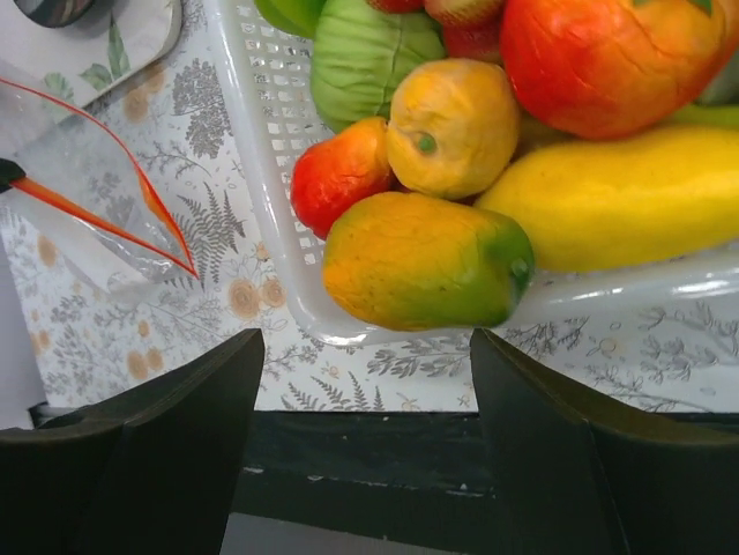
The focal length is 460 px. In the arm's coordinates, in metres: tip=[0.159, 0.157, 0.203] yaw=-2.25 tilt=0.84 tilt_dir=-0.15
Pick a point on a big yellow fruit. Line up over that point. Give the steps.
Big yellow fruit: at (455, 116)
Spot straight below the gripper: (414, 315)
Gap right in the image ≈ 0.009 m
Gap up in the image ≈ 0.078 m
Image right, in the arm's axes = (cos(yaw), sin(yaw)) = (cos(-2.25), sin(-2.25)) = (-0.628, -0.778)
Image up, in the arm's axes = (-sin(yaw), cos(yaw)) = (0.778, -0.628)
Move = gap right × image right + gap up × image up = 0.009 × (-0.628, -0.778) + 0.078 × (0.778, -0.628) = (0.055, -0.056) m
Target = tip + move = (0.159, 0.157) + (0.055, -0.056) = (0.214, 0.101) m
Distance to move = √(0.055² + (-0.056)²) = 0.078 m
Lined up already (within 0.02 m)? 0.078 ≥ 0.02, so no
